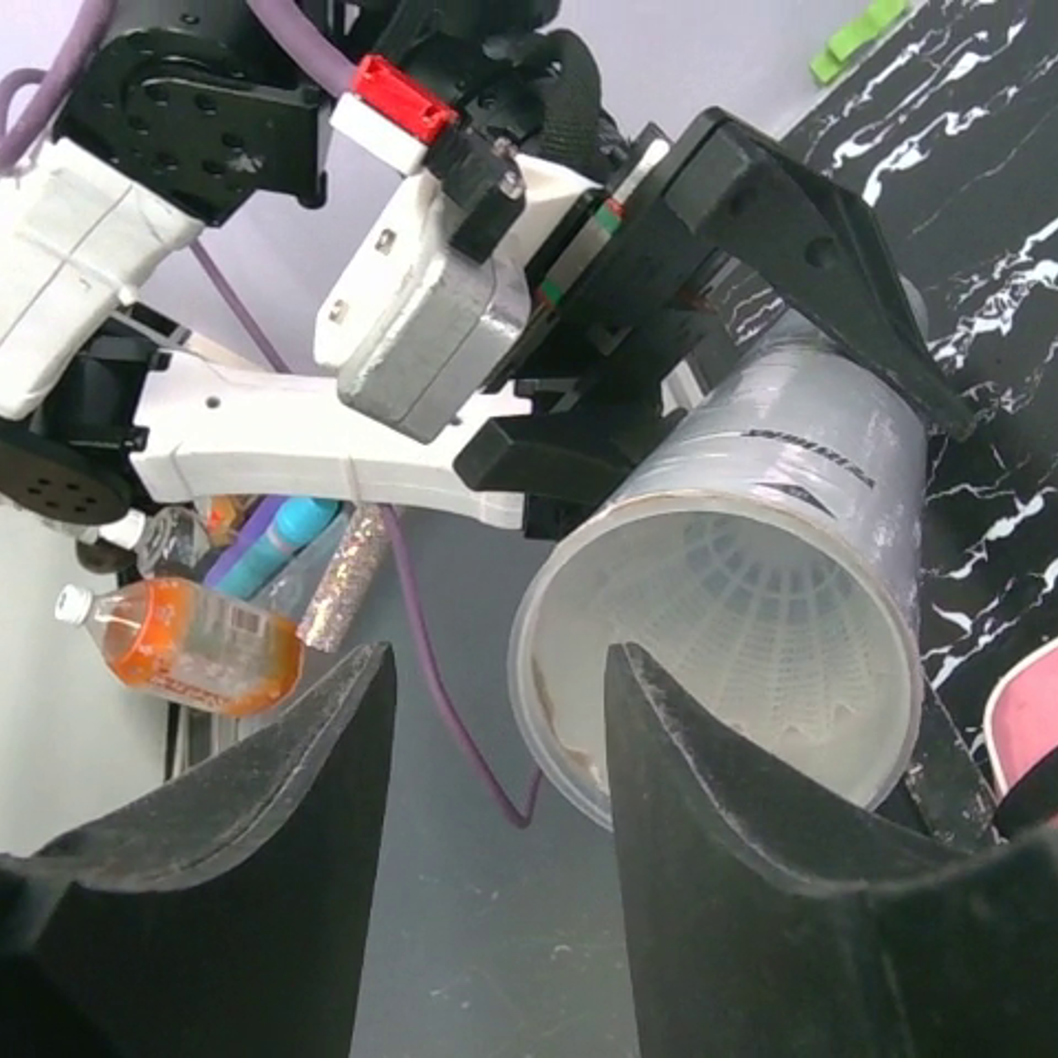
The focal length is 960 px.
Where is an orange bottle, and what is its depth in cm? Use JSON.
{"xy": [190, 640], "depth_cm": 77.4}
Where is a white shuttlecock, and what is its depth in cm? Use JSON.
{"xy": [781, 600], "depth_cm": 18.4}
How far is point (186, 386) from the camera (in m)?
0.47
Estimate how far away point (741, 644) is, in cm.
18.6
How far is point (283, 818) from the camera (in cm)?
8.0
